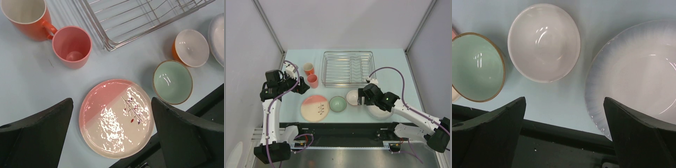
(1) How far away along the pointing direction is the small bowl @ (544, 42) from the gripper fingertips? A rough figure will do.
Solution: Roughly 15 centimeters.
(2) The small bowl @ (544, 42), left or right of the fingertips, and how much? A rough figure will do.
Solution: Left by 4 centimeters.
